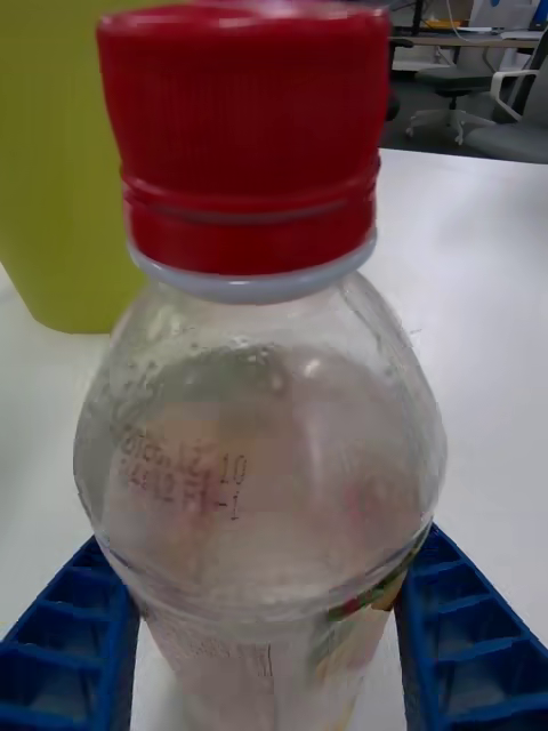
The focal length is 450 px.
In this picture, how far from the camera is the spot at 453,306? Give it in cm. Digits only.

35.5

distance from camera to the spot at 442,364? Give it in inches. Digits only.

12.0

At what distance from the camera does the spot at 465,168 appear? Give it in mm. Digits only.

600

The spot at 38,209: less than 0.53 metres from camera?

Yes.

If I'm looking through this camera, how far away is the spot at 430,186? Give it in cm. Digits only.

55.2

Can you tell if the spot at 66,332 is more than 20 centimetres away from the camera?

Yes.

